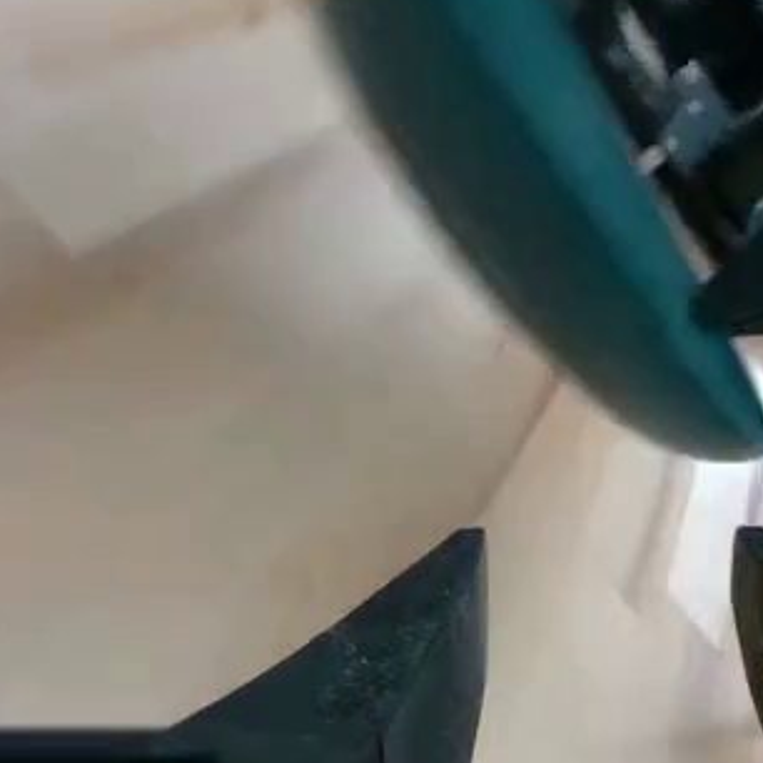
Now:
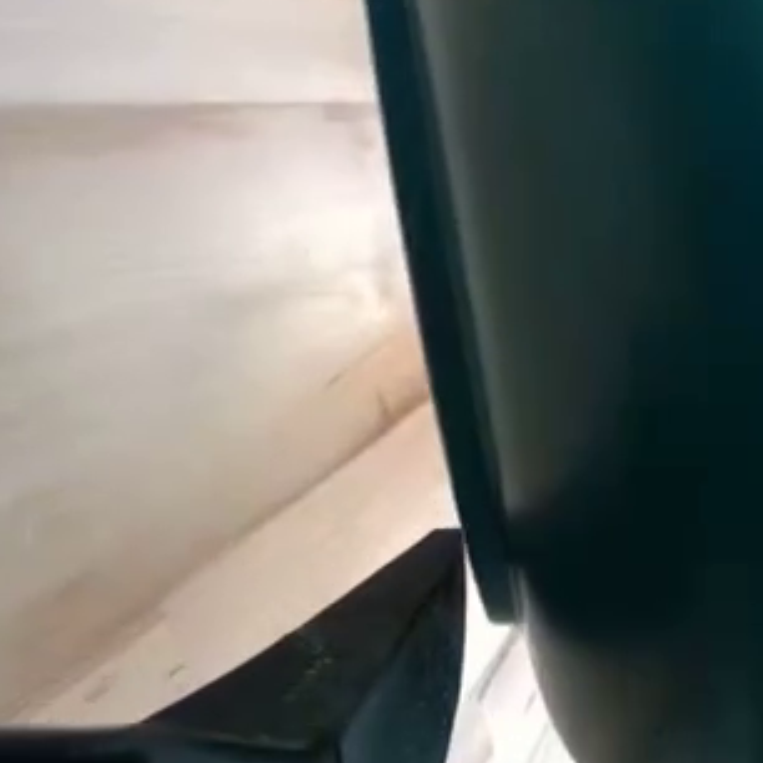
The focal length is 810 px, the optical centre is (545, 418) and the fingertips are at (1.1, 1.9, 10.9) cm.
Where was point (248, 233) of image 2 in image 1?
[345, 265]
